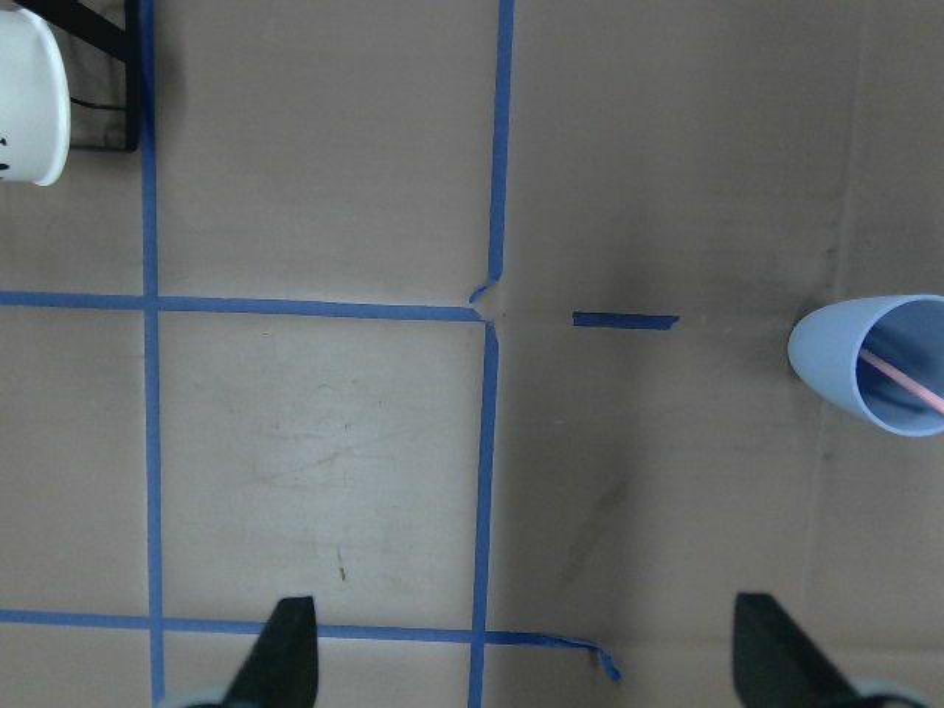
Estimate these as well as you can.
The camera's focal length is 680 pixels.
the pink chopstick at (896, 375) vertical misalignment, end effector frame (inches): up by 0.6
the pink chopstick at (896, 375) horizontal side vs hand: right
